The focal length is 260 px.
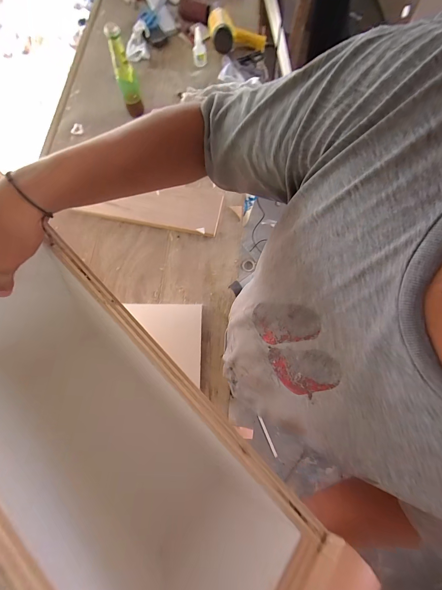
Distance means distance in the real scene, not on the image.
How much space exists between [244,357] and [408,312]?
0.27m

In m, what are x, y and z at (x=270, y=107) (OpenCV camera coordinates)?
(0.044, -0.167, 0.228)

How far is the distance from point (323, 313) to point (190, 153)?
9.57 inches

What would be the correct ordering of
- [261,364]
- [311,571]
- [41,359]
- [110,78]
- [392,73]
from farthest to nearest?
[110,78]
[41,359]
[261,364]
[311,571]
[392,73]

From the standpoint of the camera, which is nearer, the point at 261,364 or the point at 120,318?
the point at 120,318

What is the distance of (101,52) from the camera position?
79.0cm

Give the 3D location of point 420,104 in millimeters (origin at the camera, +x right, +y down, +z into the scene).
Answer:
(122, -116, 156)

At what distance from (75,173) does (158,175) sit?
9.4 cm

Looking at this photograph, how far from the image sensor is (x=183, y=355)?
604mm

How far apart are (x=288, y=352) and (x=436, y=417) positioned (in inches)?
5.16

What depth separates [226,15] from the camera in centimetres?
83.6

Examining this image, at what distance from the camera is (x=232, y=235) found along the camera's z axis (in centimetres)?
71.9

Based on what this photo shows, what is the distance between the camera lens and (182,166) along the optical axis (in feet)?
1.04

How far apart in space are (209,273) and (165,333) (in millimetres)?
188

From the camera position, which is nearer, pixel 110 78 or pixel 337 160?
pixel 337 160

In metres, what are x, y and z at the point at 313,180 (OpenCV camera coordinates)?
(0.076, -0.094, 0.211)

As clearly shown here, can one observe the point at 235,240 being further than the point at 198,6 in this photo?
No

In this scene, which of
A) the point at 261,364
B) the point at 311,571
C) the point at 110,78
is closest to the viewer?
the point at 311,571

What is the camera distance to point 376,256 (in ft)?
0.57

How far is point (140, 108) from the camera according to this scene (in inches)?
31.25

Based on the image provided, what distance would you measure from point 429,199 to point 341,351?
121mm

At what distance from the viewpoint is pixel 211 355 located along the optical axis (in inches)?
24.30

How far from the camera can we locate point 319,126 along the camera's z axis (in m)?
0.20
